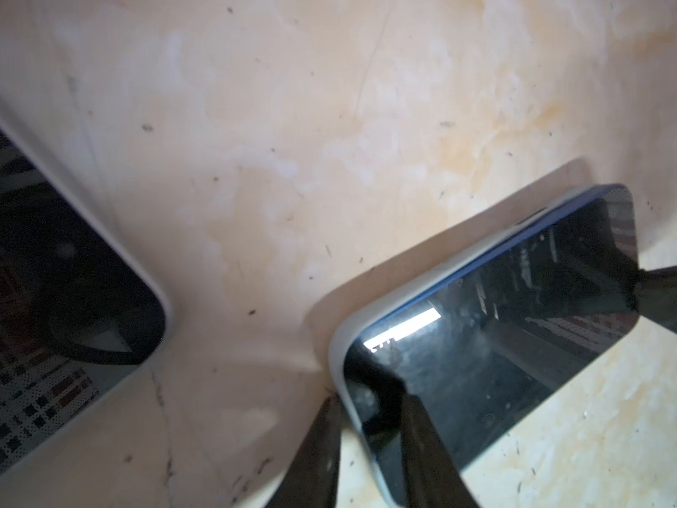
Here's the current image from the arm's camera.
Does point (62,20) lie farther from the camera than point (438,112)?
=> No
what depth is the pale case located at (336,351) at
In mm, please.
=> 91
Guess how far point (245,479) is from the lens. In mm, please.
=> 94
